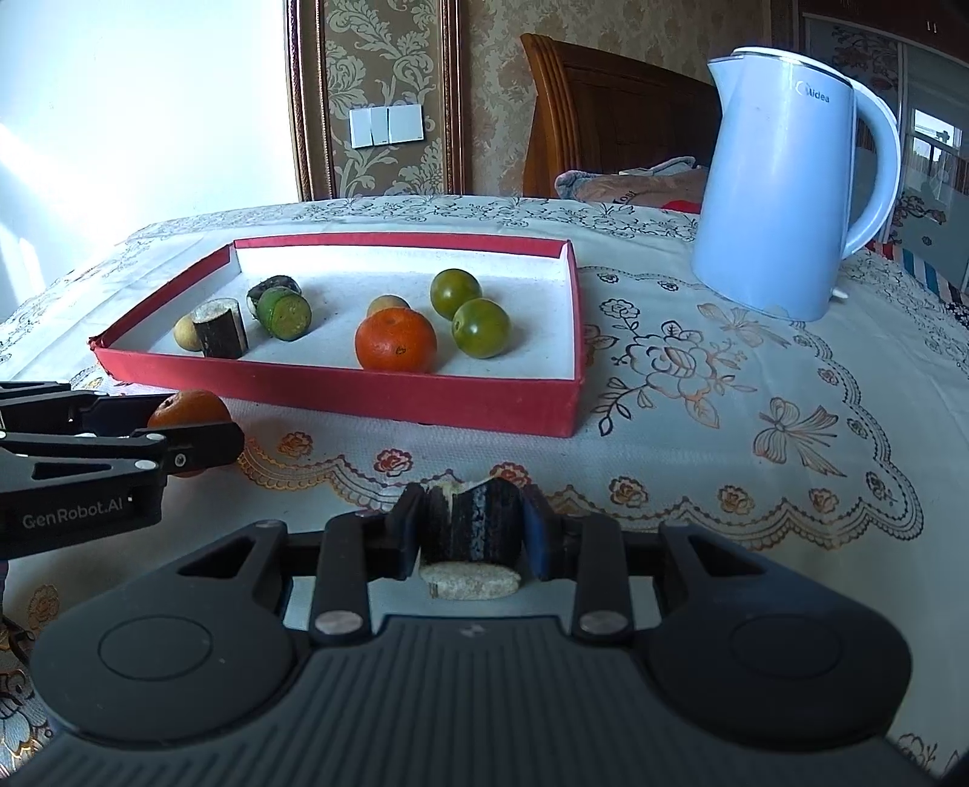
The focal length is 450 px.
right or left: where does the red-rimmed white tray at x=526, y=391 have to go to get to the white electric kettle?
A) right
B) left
A
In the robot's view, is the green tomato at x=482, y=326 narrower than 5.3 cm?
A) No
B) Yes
B
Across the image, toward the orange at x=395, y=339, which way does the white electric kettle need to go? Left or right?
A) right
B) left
B
